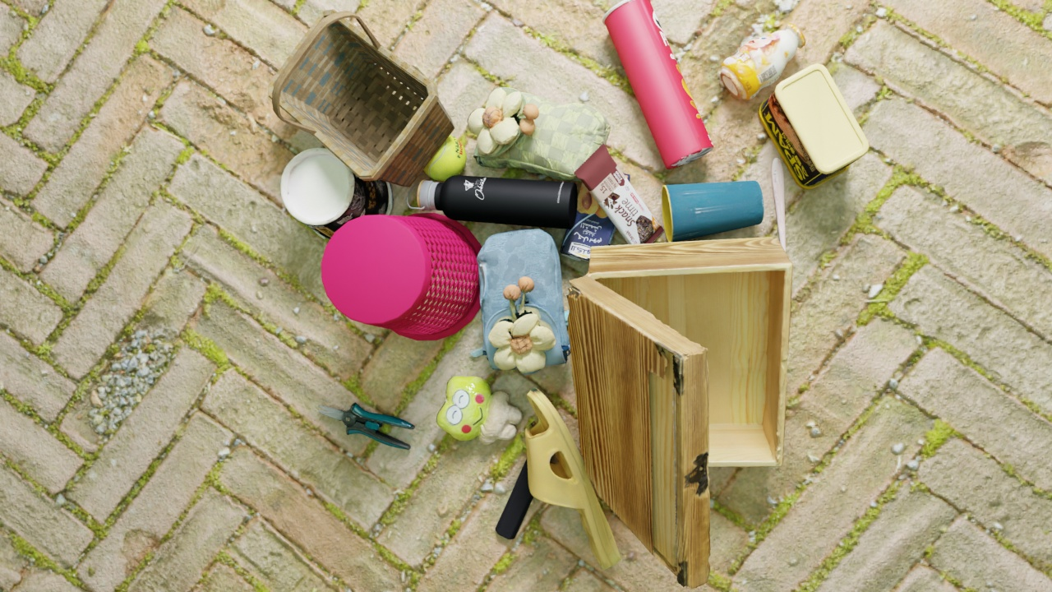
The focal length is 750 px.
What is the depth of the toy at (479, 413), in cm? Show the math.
Edge pixels: (437, 415), (522, 415)
Actual span across the line of sight ≈ 11.9 cm
Span in pixels = 522 - 437 = 85 px
Distance from the camera = focal length * actual span / span in pixels = 750 * 11.9 / 85 = 105.0 cm
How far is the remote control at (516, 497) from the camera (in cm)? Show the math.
Edge pixels: (527, 468), (497, 535)
Actual span across the line of sight ≈ 10.2 cm
Span in pixels = sqrt((527 - 497)^2 + (535 - 468)^2) = 73 px
Distance from the camera = focal length * actual span / span in pixels = 750 * 10.2 / 73 = 104.8 cm
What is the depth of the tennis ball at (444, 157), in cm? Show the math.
Edge pixels: (462, 142), (434, 180)
Actual span across the line of sight ≈ 6.5 cm
Span in pixels = sqrt((462 - 434)^2 + (180 - 142)^2) = 47 px
Distance from the camera = focal length * actual span / span in pixels = 750 * 6.5 / 47 = 103.7 cm
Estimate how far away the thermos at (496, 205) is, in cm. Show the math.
Edge pixels: (414, 195), (576, 206)
Actual span across the line of sight ≈ 21.8 cm
Span in pixels = sqrt((576 - 414)^2 + (206 - 195)^2) = 162 px
Distance from the camera = focal length * actual span / span in pixels = 750 * 21.8 / 162 = 100.9 cm
